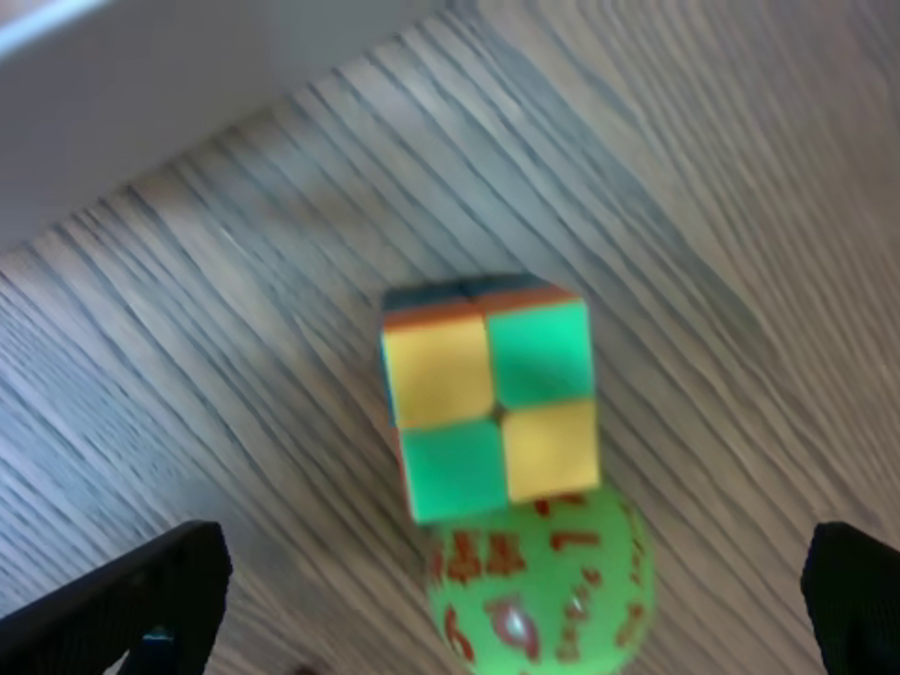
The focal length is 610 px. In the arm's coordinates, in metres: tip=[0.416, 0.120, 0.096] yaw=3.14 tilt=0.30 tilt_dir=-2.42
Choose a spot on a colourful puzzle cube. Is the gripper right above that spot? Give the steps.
Colourful puzzle cube: at (484, 336)
Spot straight below the gripper: (455, 429)
Error right in the image ≈ 0.007 m
Error up in the image ≈ 0.022 m
Image right, in the arm's axes = (cos(yaw), sin(yaw)) = (cos(3.14), sin(3.14)) = (-1.000, 0.002)
Image up, in the arm's axes = (-sin(yaw), cos(yaw)) = (-0.002, -1.000)
Move = error right × image right + error up × image up = 0.007 × (-1.000, 0.002) + 0.022 × (-0.002, -1.000) = (-0.007, -0.022) m
Goal = tip + move = (0.416, 0.120) + (-0.007, -0.022) = (0.409, 0.098) m
Length of the move = √((-0.007)² + (-0.022)²) = 0.023 m
Lined up (within 0.02 m)? 0.023 ≥ 0.02, so no
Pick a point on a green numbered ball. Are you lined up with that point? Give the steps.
Green numbered ball: at (542, 565)
Spot straight below the gripper: (455, 429)
Error right in the image ≈ 0.019 m
Error up in the image ≈ -0.033 m
Image right, in the arm's axes = (cos(yaw), sin(yaw)) = (cos(3.14), sin(3.14)) = (-1.000, 0.002)
Image up, in the arm's axes = (-sin(yaw), cos(yaw)) = (-0.002, -1.000)
Move = error right × image right + error up × image up = 0.019 × (-1.000, 0.002) + (-0.033) × (-0.002, -1.000) = (-0.019, 0.033) m
Goal = tip + move = (0.416, 0.120) + (-0.019, 0.033) = (0.397, 0.153) m
Length of the move = √((-0.019)² + 0.033²) = 0.038 m
Lined up (within 0.02 m)? 0.038 ≥ 0.02, so no
